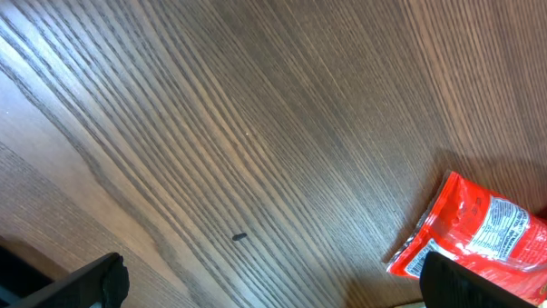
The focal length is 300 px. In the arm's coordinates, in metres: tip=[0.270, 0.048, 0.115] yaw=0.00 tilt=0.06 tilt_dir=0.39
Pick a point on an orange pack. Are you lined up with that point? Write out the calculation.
Orange pack: at (504, 243)
Spot straight below the gripper: (264, 136)
Error right in the picture ≈ 0.202 m
Error up in the picture ≈ -0.093 m
Picture right, in the arm's axes = (cos(yaw), sin(yaw)) = (cos(0.00), sin(0.00)) = (1.000, 0.000)
Picture up, in the arm's axes = (-sin(yaw), cos(yaw)) = (0.000, 1.000)
Move = error right × picture right + error up × picture up = 0.202 × (1.000, 0.000) + (-0.093) × (0.000, 1.000) = (0.202, -0.093) m
New position = tip + move = (0.270, 0.048) + (0.202, -0.093) = (0.472, -0.045) m
Distance to move = √(0.202² + (-0.093)²) = 0.222 m
Lined up (within 0.02 m)? 0.222 ≥ 0.02, so no
